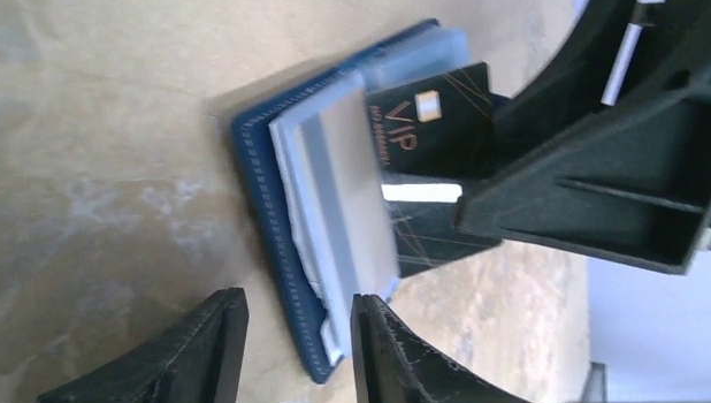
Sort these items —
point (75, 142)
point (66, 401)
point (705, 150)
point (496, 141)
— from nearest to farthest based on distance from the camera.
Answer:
point (66, 401) < point (75, 142) < point (705, 150) < point (496, 141)

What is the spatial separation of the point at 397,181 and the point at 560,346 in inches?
15.70

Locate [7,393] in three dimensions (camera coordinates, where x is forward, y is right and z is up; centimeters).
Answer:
(10.2, -7.7, -4.2)

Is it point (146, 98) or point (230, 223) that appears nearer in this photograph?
point (146, 98)

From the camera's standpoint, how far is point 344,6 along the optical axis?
7.98 inches

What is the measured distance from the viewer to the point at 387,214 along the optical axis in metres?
0.217

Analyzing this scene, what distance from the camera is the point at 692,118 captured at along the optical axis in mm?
176

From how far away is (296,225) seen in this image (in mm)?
166

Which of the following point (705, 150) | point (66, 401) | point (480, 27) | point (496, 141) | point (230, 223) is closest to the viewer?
point (66, 401)

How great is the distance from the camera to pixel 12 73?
103mm

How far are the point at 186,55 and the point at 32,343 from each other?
8.5 centimetres

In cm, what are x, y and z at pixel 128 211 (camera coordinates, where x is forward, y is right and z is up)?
(12.6, -6.0, -0.3)

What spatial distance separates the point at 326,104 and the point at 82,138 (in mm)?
84

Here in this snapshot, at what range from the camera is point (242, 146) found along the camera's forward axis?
0.499ft

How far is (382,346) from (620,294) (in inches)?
25.80

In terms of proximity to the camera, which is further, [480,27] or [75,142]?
[480,27]

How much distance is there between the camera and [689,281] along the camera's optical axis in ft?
1.977

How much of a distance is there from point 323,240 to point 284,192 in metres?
0.023

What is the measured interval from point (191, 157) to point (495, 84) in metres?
0.257

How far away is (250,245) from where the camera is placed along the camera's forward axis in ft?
0.532

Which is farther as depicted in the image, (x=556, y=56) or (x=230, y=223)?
(x=556, y=56)

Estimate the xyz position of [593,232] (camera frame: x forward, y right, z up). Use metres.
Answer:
(0.186, 0.086, -0.011)

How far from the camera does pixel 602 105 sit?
22.7 centimetres
